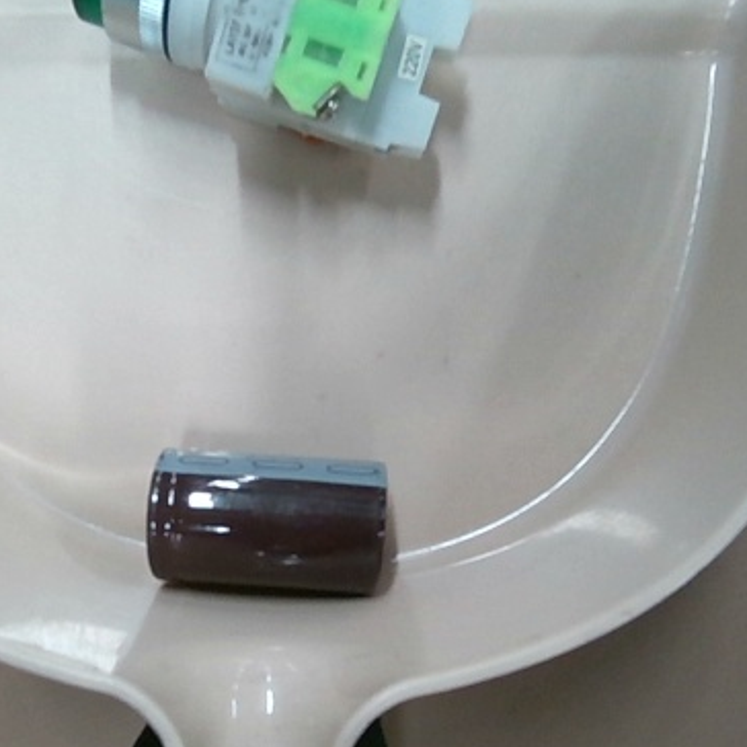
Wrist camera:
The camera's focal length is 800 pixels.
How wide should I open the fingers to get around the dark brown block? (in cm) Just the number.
3.1
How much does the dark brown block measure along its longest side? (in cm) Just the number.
5.5
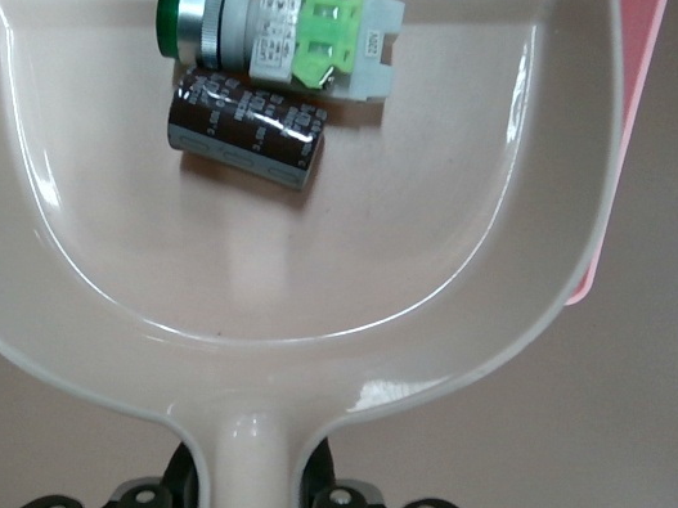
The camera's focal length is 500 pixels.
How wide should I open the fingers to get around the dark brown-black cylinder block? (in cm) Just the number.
3.0
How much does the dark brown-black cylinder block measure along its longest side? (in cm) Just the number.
5.7
